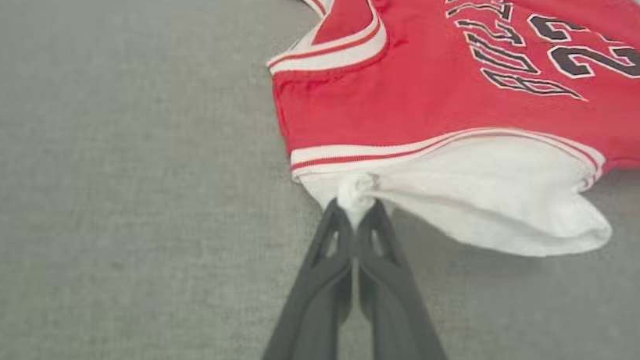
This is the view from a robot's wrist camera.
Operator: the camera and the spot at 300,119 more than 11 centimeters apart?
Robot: yes
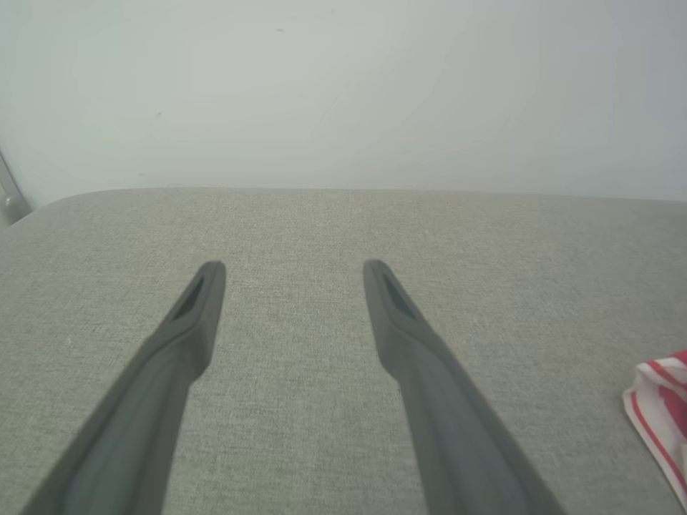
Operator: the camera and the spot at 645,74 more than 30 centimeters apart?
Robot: yes
